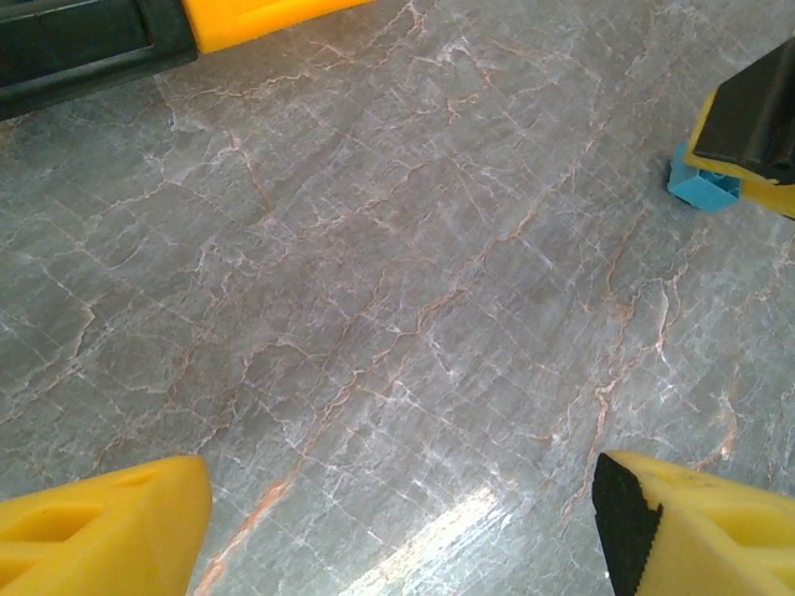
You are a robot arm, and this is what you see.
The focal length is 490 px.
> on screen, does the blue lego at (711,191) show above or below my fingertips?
In the frame, the blue lego at (711,191) is above the fingertips.
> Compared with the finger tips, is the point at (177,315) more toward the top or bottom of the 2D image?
The point at (177,315) is nearer the top of the 2D image than the finger tips.
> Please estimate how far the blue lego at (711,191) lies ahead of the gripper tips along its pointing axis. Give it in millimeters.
I'd say 204 mm.
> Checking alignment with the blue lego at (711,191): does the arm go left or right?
The blue lego at (711,191)? right.
